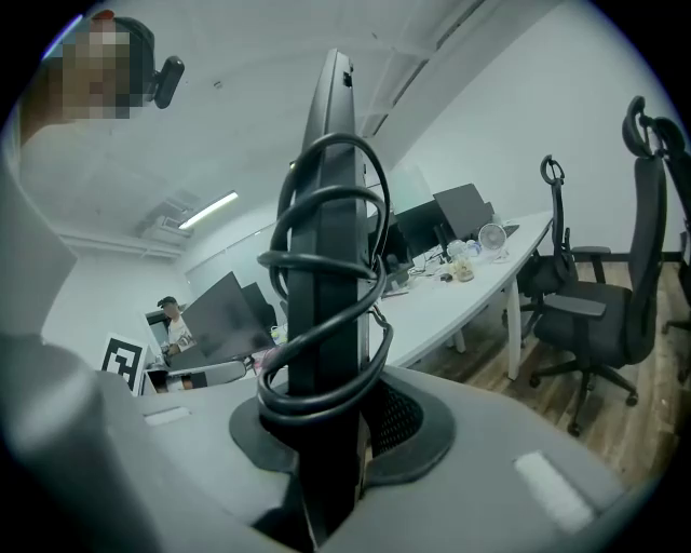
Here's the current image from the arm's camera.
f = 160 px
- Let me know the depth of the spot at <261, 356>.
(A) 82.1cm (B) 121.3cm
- A
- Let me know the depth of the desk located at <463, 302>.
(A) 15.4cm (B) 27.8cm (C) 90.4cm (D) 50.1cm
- D
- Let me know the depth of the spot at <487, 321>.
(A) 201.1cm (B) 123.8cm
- B
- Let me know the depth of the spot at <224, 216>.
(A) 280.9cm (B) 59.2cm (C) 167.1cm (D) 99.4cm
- A
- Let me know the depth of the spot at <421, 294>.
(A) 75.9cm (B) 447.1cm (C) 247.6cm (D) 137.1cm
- A
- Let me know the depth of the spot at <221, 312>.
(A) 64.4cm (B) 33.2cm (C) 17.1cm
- A
